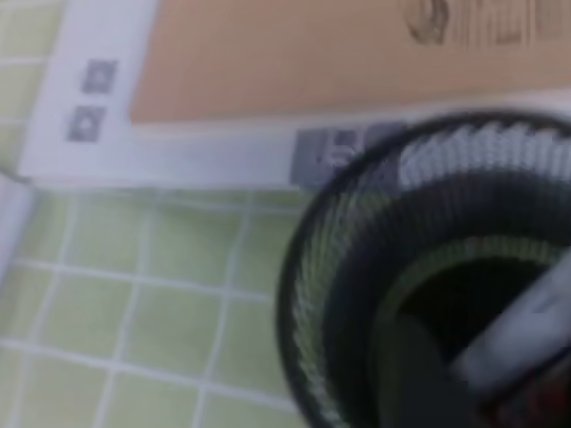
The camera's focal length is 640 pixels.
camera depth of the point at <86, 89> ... 32 centimetres.
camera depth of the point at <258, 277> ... 27 centimetres.
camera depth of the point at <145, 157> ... 29 centimetres.
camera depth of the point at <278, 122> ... 26 centimetres.
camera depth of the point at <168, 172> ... 28 centimetres.
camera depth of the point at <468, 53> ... 24 centimetres.
